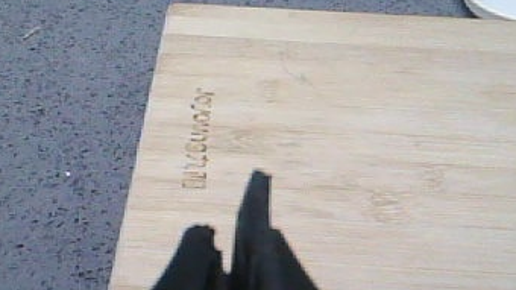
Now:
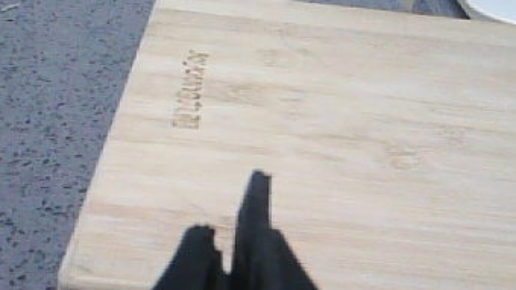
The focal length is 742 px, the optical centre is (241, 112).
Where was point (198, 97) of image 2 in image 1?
[204, 150]
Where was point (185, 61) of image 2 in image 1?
[193, 103]
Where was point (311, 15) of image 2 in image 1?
[311, 29]
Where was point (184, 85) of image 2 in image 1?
[192, 135]
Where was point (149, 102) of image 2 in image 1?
[161, 160]
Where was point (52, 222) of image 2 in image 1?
[85, 289]
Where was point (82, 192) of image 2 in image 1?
[109, 253]
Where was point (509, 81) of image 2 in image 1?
[492, 100]
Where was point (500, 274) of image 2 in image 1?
out of view
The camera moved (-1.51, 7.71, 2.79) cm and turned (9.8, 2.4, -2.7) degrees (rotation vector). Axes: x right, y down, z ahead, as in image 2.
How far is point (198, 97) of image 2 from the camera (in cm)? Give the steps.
In image 1: (204, 150)
Lens distortion: small
Corrected for the turn = (204, 150) rotated by (-9.8, -2.4, 2.7) degrees = (167, 277)
Disparity in y = 277 - 97 = 180 px
Pixels from centre = 277 - 112 = 165 px
Depth = (focal length * move down - pixels from centre * move ahead) / disparity = (742 * 7.71 - 165 * 2.79) / 180 = (5720.82 - 460.35) / 180 = 5260.47 / 180 = 29.2 cm
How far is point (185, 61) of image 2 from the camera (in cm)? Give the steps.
In image 1: (193, 103)
Lens distortion: small
Corrected for the turn = (193, 103) rotated by (-9.8, -2.4, 2.7) degrees = (158, 228)
Disparity in y = 228 - 61 = 167 px
Pixels from centre = 228 - 112 = 116 px
Depth = (focal length * move down - pixels from centre * move ahead) / disparity = (742 * 7.71 - 116 * 2.79) / 167 = (5720.82 - 323.64) / 167 = 5397.18 / 167 = 32.3 cm
